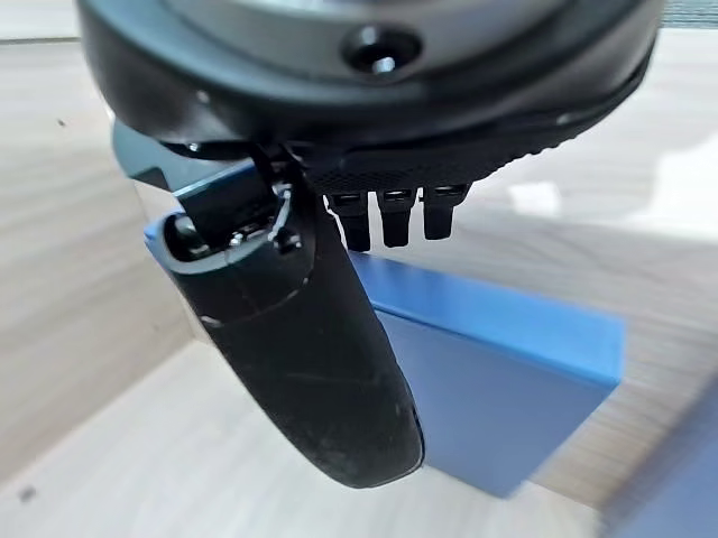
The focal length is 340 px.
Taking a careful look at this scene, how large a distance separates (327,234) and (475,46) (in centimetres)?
4.0

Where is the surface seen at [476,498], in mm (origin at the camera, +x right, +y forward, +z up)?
(105, 304, -196)

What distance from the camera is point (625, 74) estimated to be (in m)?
0.053

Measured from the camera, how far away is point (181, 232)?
2.55 inches

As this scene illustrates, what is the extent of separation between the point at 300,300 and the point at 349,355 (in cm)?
1.8

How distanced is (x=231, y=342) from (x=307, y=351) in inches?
0.60

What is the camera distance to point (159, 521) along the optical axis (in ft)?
0.990

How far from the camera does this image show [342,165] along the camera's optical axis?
0.063m

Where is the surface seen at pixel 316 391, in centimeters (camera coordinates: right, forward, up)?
(-0.9, 7.5, -2.5)

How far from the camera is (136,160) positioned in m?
0.062

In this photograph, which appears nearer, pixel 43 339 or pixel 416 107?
pixel 416 107

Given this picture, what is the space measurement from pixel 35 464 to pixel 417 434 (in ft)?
1.511

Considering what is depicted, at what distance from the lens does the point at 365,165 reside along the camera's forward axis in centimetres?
6.4

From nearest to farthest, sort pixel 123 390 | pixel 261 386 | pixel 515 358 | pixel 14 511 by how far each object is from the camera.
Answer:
pixel 261 386
pixel 515 358
pixel 14 511
pixel 123 390

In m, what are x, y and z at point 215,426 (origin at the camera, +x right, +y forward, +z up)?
(-0.163, 0.385, -0.167)

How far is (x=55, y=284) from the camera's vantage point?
1.083 feet

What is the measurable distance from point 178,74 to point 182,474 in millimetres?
397

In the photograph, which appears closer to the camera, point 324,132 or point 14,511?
point 324,132

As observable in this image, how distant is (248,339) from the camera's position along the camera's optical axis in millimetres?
66

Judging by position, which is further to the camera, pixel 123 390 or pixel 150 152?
pixel 123 390

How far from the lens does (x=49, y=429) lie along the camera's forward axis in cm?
35.7

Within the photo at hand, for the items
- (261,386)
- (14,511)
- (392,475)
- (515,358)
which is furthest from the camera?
(14,511)

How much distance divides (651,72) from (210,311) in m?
0.173
